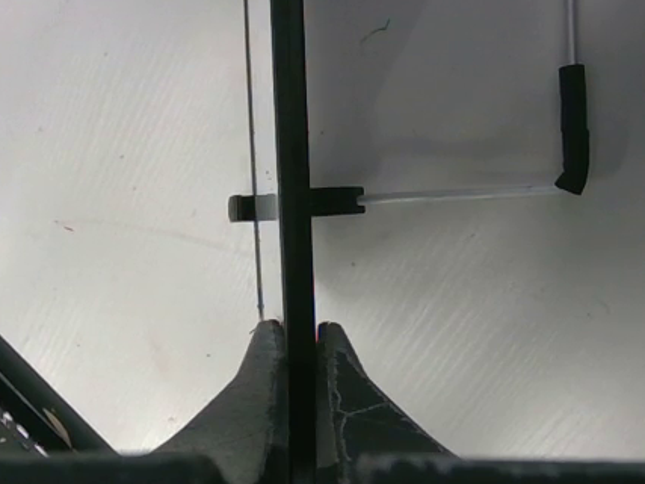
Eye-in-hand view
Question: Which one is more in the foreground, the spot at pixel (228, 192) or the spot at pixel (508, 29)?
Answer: the spot at pixel (508, 29)

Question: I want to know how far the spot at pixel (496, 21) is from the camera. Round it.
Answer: 29 cm

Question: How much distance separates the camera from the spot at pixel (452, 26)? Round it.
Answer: 30 cm

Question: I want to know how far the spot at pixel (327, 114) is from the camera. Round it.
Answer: 33 cm

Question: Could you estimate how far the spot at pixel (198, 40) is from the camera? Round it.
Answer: 36 cm

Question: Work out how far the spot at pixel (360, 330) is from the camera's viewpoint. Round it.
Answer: 33 cm

